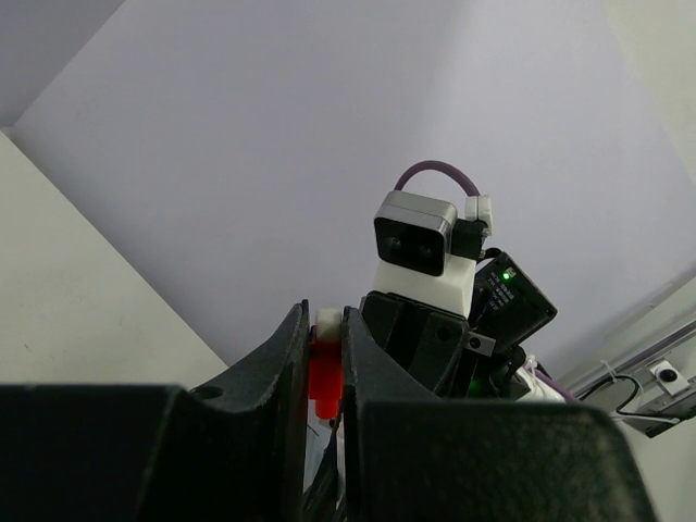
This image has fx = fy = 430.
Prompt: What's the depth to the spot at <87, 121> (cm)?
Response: 71.2 cm

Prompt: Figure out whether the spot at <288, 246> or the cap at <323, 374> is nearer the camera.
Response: The cap at <323, 374>

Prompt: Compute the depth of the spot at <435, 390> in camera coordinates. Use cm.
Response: 21.4 cm

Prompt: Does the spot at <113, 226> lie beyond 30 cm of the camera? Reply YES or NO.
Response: YES

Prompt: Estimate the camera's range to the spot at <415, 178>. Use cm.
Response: 72.7 cm

